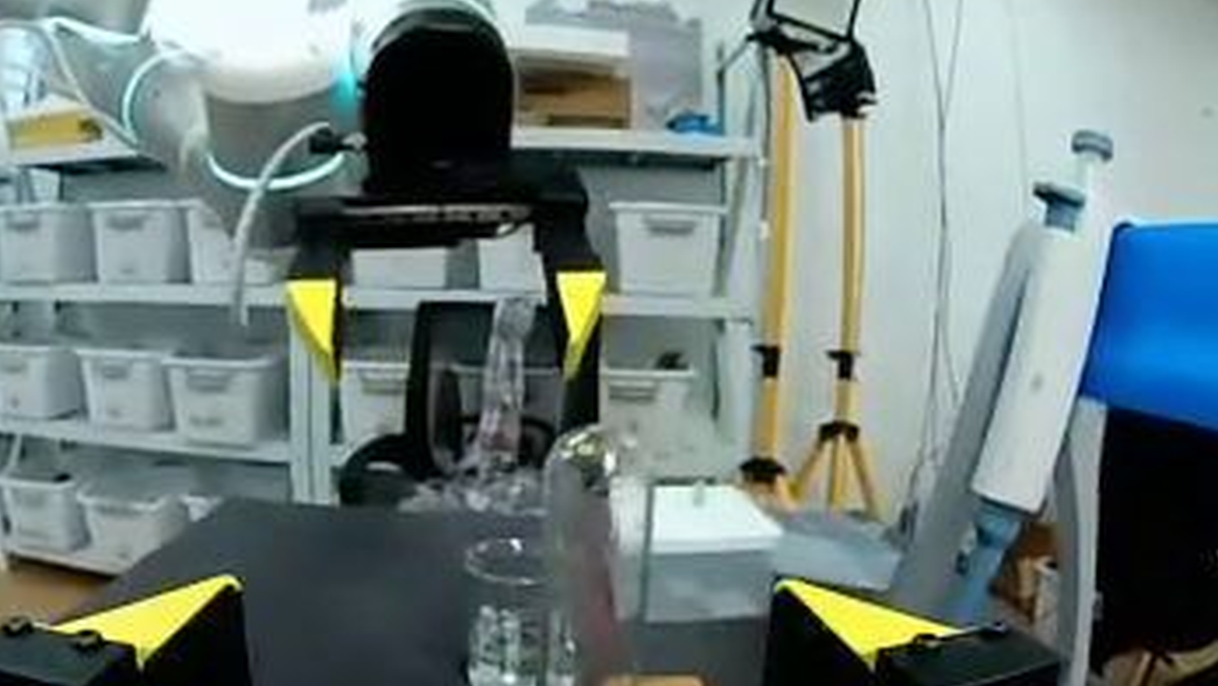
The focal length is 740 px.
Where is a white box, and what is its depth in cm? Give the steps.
Pixel: (673, 239)
Edges: (619, 247), (720, 252)
Apparent size = sqrt((720 - 619)**2 + (252 - 247)**2) = 101 px
True size ~ 26.3 cm
Distance = focal length * true size / apparent size = 740 * 26.3 / 101 = 192.7 cm
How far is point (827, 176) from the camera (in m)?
2.27
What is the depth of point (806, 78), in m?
1.99
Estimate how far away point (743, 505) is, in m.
0.55
